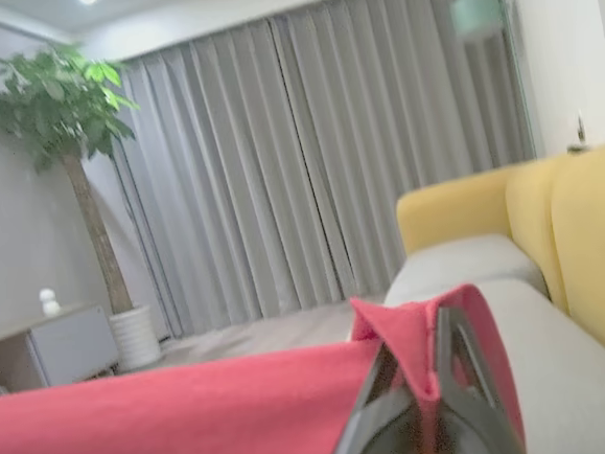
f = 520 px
<question>depth of the point at column 235, row 3
(in m) No need to be exact.</question>
<answer>Its depth is about 3.9 m.</answer>
<question>What's the camera's distance to the point at column 307, row 244? (in m) No need to be exact.</question>
<answer>Around 3.9 m.</answer>
<question>Which one's nearer, the point at column 241, row 25 or the point at column 281, row 403?</question>
<answer>The point at column 281, row 403 is nearer.</answer>
<question>I want to know how far the point at column 327, row 176 is from the camera. (in m) No need to be exact.</question>
<answer>The point at column 327, row 176 sits about 3.8 m away.</answer>
<question>Please tell me the depth of the point at column 489, row 27 as seen from the camera. (in m) No need to be exact.</question>
<answer>Roughly 2.9 m from the viewpoint.</answer>
